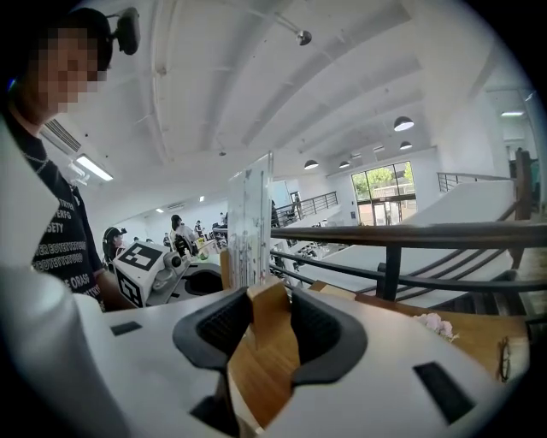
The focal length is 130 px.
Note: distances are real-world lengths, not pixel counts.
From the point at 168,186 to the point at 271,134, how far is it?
3.938 meters

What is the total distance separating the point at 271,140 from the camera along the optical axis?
454.9 centimetres

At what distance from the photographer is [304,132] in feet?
13.219

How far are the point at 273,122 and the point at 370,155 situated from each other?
4.535 meters

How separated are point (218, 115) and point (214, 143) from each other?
51.04 inches

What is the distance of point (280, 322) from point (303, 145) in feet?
20.095

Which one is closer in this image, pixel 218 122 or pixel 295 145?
pixel 218 122

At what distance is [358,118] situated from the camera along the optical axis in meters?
3.357

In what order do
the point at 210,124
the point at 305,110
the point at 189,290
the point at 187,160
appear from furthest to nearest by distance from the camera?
the point at 187,160 → the point at 305,110 → the point at 210,124 → the point at 189,290

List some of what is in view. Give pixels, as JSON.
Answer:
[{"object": "card", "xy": [249, 223]}, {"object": "base block", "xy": [267, 310]}]

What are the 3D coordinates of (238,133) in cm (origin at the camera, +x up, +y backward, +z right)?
(293.6, -364.1, -112.8)

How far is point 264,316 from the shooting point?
91 mm

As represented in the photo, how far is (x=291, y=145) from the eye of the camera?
4.836 meters

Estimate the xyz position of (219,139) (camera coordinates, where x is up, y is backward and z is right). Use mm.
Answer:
(2711, -3564, -1720)

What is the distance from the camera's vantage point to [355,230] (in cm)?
50.4

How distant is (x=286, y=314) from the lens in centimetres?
9.7

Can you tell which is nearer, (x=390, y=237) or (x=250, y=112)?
(x=390, y=237)

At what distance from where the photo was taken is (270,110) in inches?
114.19
